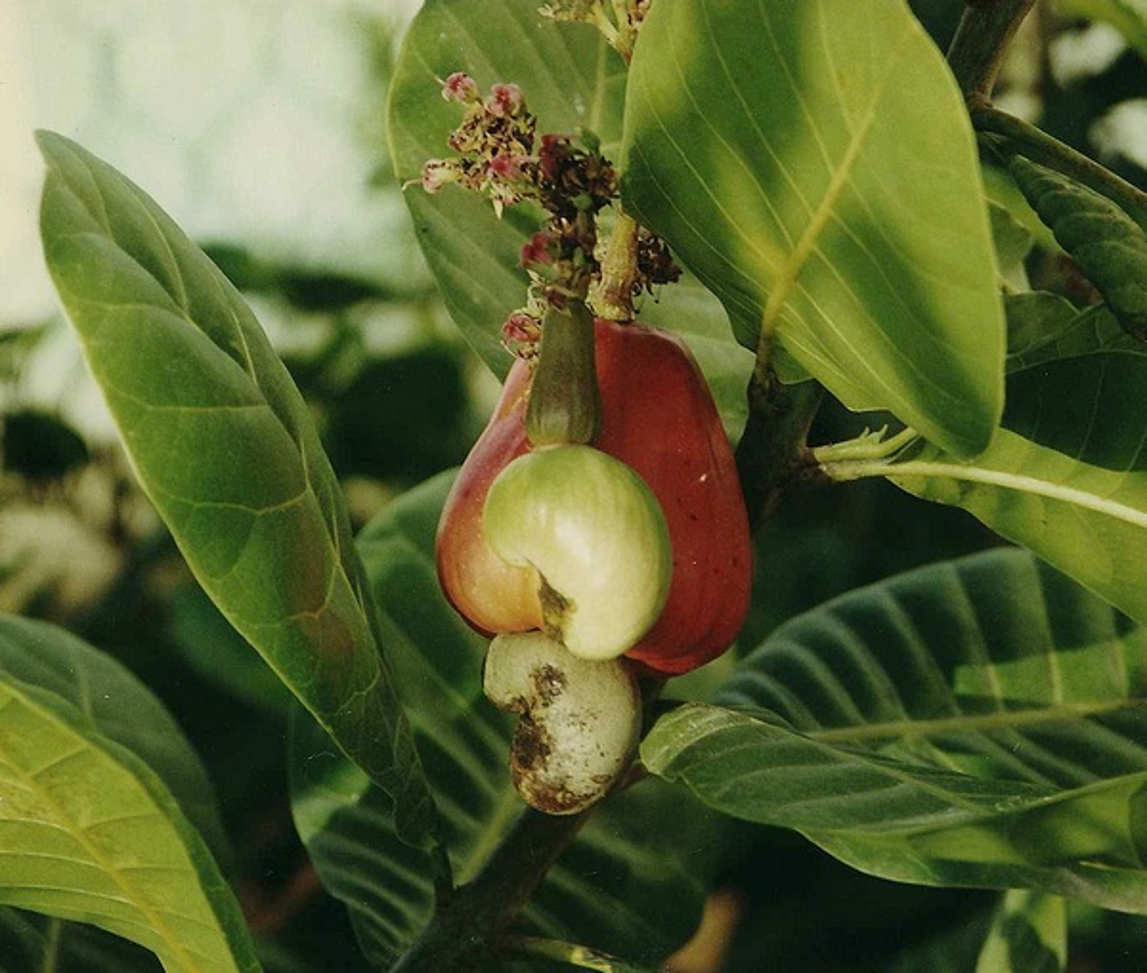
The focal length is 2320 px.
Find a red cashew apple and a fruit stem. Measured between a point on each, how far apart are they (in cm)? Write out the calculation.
Red cashew apple: at (671, 469), depth ≈ 42.1 cm
Fruit stem: at (564, 381), depth ≈ 40.0 cm
Gap across the image ≈ 2.4 cm
Depth gap = 42.1 - 40.0 = 2.1 cm
Straight-line distance = sqrt(gap across the image^2 + depth gap^2) = sqrt(2.4^2 + 2.1^2) = 3.2 cm
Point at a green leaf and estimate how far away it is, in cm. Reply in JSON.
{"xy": [224, 454], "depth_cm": 39.5}
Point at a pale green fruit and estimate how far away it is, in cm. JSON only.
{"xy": [584, 545], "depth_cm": 38.4}
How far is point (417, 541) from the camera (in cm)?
60.1
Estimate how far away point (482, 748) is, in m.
0.587
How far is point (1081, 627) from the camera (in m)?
0.572
